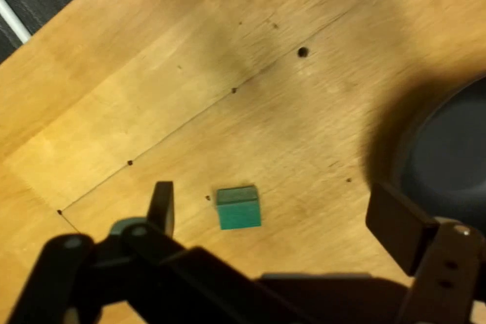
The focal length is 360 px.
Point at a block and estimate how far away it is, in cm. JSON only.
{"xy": [238, 208], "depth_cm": 36.3}
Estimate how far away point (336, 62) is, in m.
0.325
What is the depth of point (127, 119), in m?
0.360
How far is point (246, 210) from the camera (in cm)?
36.4
